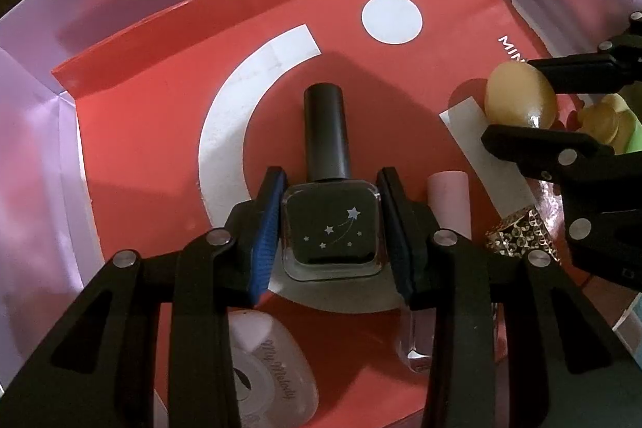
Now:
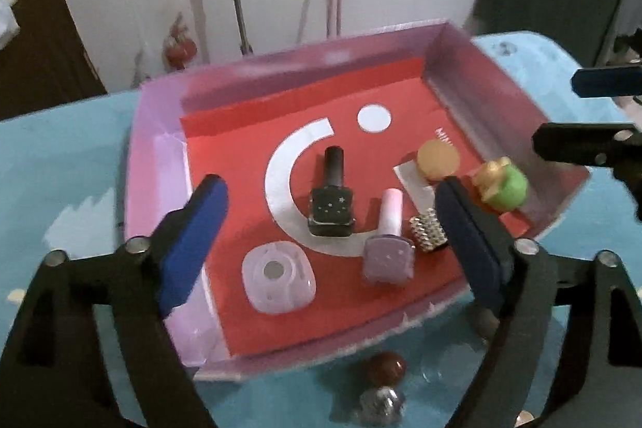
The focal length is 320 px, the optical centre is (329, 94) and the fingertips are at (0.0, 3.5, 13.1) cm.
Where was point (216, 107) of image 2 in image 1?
[113, 33]
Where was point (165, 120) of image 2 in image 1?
[40, 76]
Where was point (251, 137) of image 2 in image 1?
[174, 77]
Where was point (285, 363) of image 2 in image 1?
out of view
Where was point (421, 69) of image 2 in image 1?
out of view
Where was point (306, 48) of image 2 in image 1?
out of view
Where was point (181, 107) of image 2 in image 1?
[60, 46]
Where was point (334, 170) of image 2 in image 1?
[327, 135]
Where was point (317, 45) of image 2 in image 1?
out of view
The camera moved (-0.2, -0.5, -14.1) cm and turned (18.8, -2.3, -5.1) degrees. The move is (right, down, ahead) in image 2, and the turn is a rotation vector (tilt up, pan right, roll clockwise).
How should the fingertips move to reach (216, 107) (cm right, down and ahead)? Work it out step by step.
Same point in image 1: (113, 33)
Lens distortion: too large to triangulate
Depth by eye ≈ 28.4 cm
Right of the camera ≈ -10.5 cm
Down from the camera ≈ 1.2 cm
From the fingertips = (right, down, depth) − fingertips = (-10.5, 1.2, 28.4) − (0.0, 3.5, 13.1) = (-10.5, -2.3, 15.3) cm
Between the fingers? no
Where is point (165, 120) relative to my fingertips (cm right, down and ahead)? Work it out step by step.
Same point in image 1: (40, 76)
Lens distortion: too large to triangulate
Depth by eye ≈ 26.5 cm
Right of the camera ≈ -15.0 cm
Down from the camera ≈ 2.4 cm
From the fingertips = (right, down, depth) − fingertips = (-15.0, 2.4, 26.5) − (0.0, 3.5, 13.1) = (-15.0, -1.1, 13.4) cm
Between the fingers? no
